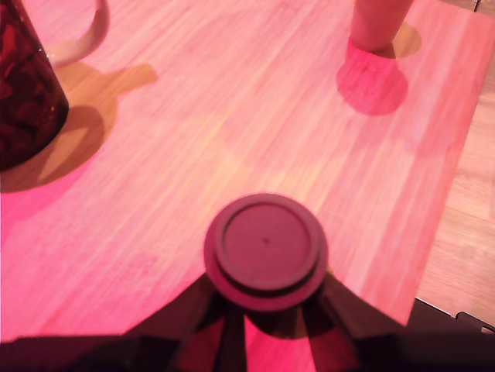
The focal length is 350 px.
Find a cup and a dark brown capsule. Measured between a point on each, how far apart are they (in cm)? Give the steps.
Cup: pixel (23, 86), depth ≈ 13.8 cm
Dark brown capsule: pixel (267, 248), depth ≈ 9.8 cm
Difference in the image plane ≈ 11.0 cm
Depth difference = 13.8 − 9.8 = 4.0 cm
Straight-line distance = √(difference in the image plane² + depth difference²) = √(11.0² + 4.0²) = 11.7 cm
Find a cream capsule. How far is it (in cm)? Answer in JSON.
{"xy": [377, 23], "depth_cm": 18.2}
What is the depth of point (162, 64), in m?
0.191
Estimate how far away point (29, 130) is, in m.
0.151
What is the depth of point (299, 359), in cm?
12.1
